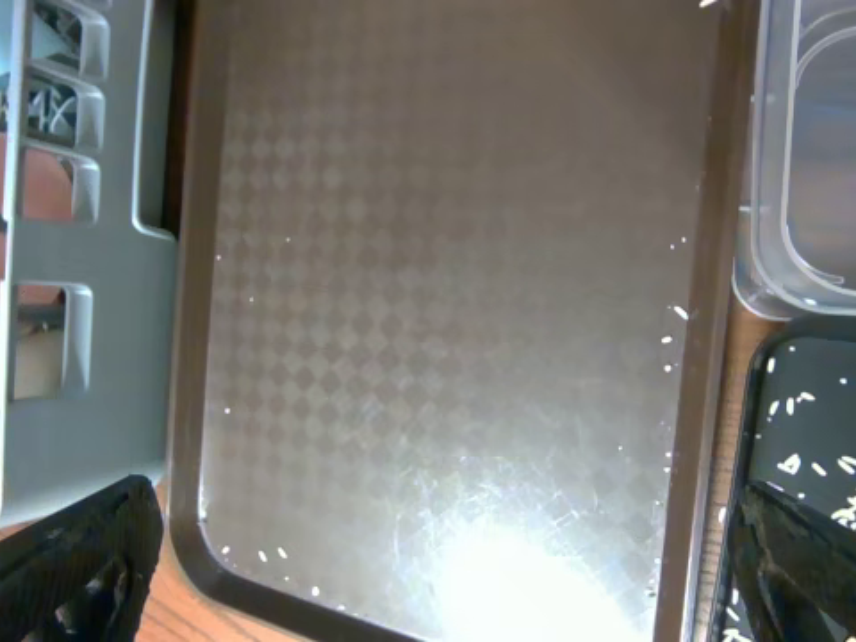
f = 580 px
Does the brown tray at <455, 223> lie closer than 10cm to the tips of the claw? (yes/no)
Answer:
no
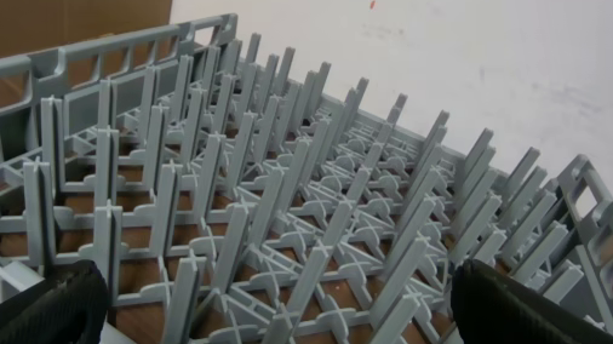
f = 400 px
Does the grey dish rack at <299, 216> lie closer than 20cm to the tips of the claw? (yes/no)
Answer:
no
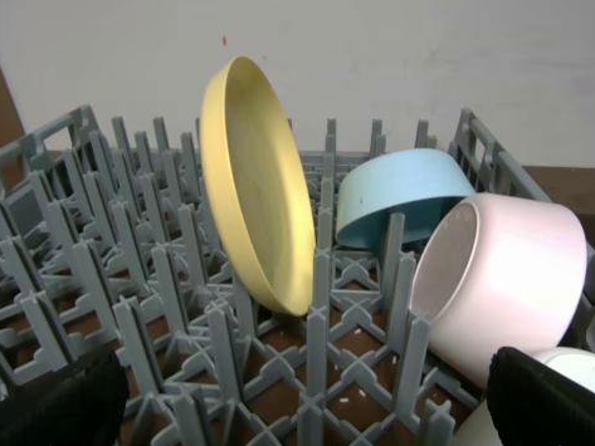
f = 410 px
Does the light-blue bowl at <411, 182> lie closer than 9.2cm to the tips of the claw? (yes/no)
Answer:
no
